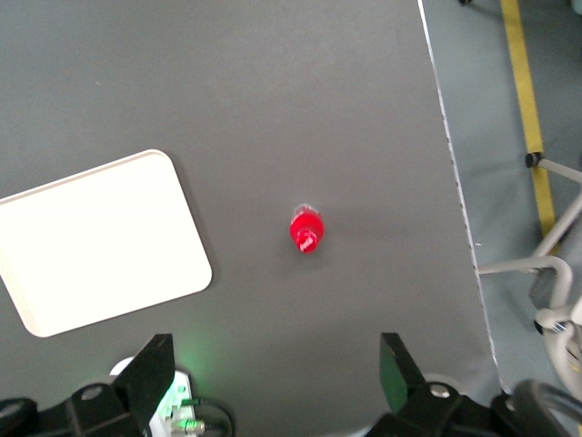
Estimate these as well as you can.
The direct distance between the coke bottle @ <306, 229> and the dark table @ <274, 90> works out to 10.6 in.
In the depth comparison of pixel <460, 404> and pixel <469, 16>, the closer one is pixel <460, 404>.
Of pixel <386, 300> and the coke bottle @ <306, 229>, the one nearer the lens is the coke bottle @ <306, 229>.
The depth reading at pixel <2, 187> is 24.6 in.
